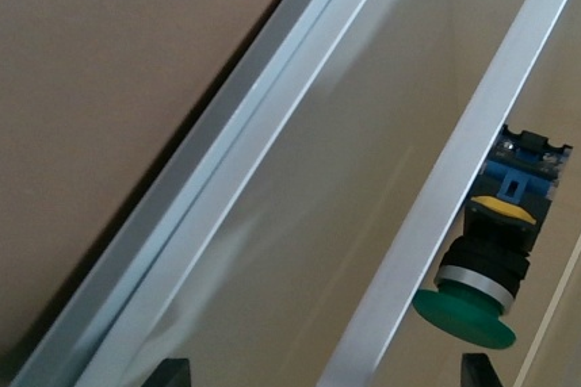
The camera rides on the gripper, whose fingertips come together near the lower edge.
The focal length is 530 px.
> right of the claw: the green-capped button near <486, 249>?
Yes
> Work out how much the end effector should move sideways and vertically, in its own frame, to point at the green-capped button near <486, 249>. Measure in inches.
2.2 inches to the right, 1.2 inches up
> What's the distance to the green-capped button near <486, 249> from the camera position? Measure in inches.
7.7 inches
